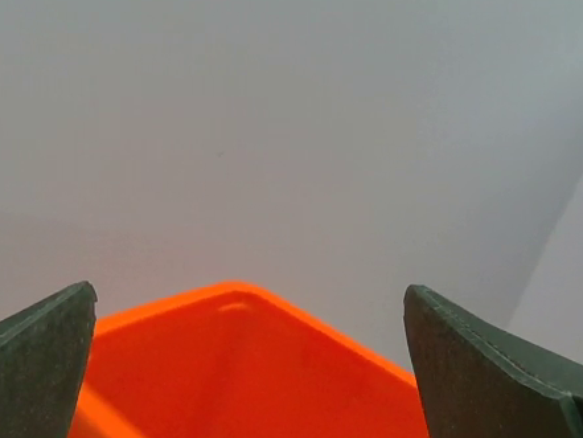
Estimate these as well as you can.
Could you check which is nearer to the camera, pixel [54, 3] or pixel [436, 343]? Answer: Pixel [436, 343].
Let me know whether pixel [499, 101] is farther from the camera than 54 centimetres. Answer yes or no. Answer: Yes.
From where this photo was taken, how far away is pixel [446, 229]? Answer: 86.5 centimetres.
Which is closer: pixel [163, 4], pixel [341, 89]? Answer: Pixel [163, 4].
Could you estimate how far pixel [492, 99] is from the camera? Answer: 80.5 centimetres.
